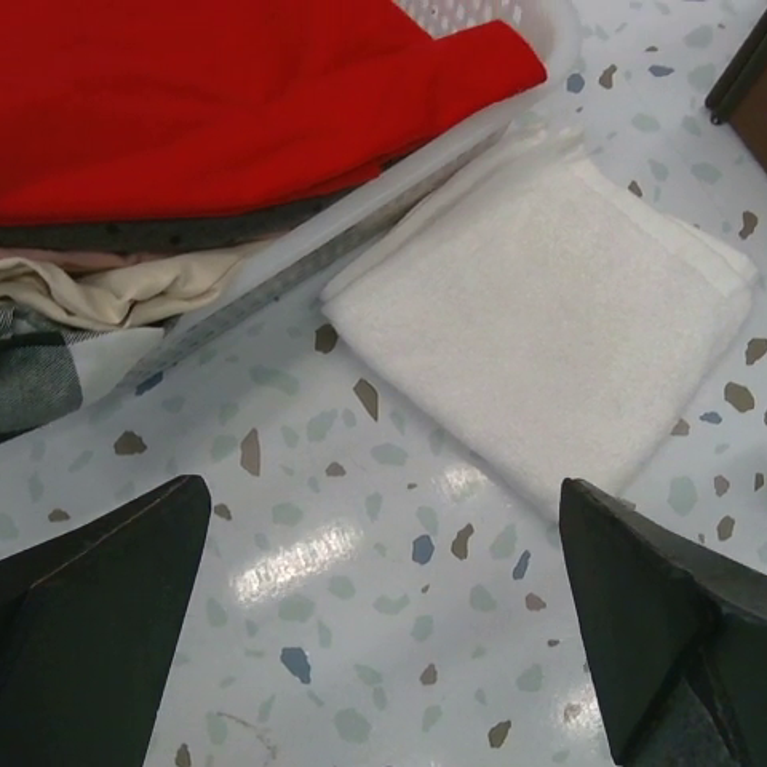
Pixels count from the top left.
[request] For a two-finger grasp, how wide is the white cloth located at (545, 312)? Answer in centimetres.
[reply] 18.2 cm.
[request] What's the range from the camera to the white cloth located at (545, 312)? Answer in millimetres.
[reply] 337 mm.
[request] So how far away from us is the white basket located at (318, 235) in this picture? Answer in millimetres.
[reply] 274 mm.
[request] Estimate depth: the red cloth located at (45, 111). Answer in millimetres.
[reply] 215 mm.
